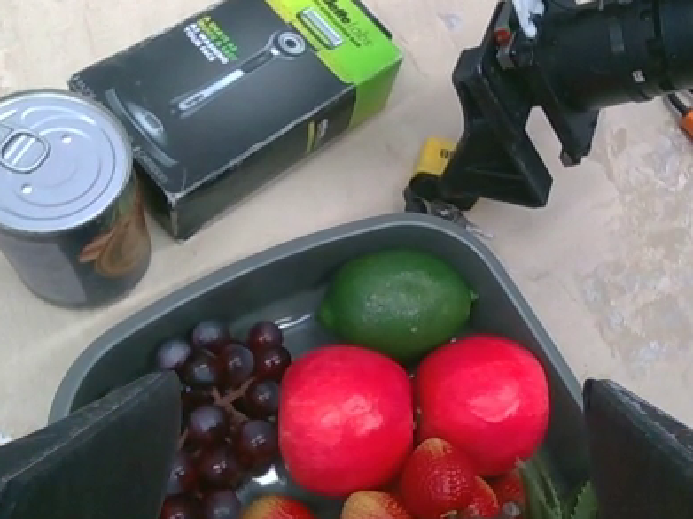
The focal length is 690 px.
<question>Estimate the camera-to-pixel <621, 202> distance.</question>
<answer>506mm.</answer>
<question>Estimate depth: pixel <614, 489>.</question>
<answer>119mm.</answer>
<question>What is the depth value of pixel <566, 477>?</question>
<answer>400mm.</answer>
